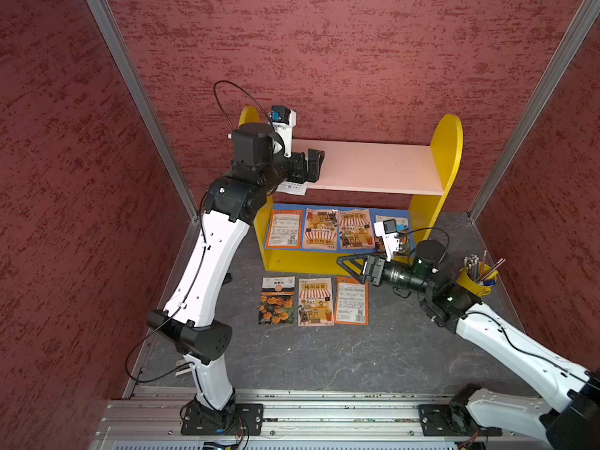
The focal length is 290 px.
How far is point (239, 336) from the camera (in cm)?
90.2
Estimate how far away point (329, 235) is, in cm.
96.5
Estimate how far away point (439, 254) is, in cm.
54.7
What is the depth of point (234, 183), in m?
0.489
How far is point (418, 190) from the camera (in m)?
0.725
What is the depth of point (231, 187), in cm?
47.6
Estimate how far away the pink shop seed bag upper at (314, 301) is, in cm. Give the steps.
Edges: (297, 301), (332, 301)
Real size ≈ 11.8 cm
Size in the image = 332 - 297 = 35 px
Depth = focal length · real size / size in the image = 290 · 11.8 / 35 = 97.8 cm
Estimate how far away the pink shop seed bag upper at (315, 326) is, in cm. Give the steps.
Edges: (297, 326), (333, 325)
Real size ≈ 11.5 cm
Size in the image = √((333 - 297)² + (326 - 325)²) = 36 px
Depth = focal length · real size / size in the image = 290 · 11.5 / 36 = 92.6 cm
